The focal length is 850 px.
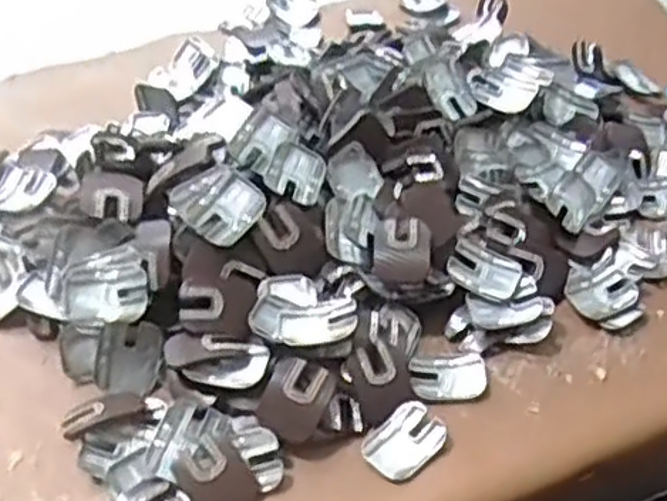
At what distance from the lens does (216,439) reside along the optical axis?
1.329 feet

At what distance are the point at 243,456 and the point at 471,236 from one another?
0.587ft

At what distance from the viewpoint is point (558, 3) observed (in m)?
0.712

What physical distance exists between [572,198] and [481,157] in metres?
0.062

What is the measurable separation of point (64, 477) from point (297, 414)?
11.2 cm

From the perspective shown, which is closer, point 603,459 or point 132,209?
point 603,459

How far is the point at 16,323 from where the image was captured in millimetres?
489

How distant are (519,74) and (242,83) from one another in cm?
20.0

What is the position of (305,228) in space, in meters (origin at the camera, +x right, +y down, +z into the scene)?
(-0.014, -0.011, 0.468)

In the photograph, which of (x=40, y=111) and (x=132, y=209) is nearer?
(x=132, y=209)

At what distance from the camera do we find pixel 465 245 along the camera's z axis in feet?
1.573

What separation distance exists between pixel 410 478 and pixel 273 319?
0.107 m

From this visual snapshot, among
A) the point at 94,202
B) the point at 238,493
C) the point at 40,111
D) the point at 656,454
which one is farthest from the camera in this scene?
the point at 40,111

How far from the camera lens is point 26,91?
2.131 feet

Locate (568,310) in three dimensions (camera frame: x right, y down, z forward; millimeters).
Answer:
(133, 34, 468)

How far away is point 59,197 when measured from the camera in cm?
54.8

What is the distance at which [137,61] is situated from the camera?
25.98 inches

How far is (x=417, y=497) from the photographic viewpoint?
39.5 cm

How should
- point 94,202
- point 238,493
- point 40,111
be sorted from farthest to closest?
point 40,111, point 94,202, point 238,493

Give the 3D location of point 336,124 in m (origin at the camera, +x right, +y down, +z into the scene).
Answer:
(0.004, -0.072, 0.514)

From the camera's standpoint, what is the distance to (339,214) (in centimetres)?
48.3

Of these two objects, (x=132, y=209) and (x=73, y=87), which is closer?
(x=132, y=209)

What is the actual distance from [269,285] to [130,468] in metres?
0.118
